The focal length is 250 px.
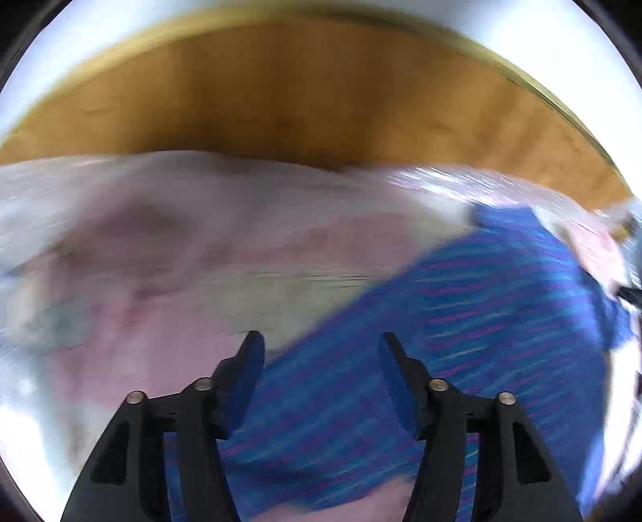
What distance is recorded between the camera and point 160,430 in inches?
2.29

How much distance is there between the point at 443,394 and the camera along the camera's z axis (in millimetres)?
67

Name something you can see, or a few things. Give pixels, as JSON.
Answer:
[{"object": "blue plaid shirt", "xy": [474, 329]}, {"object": "pink quilt", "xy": [169, 321]}]

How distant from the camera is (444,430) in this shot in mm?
52

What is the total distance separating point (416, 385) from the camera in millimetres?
75

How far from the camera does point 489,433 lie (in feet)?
0.177

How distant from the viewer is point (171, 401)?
0.213 ft

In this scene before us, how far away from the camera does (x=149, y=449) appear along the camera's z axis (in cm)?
4.7
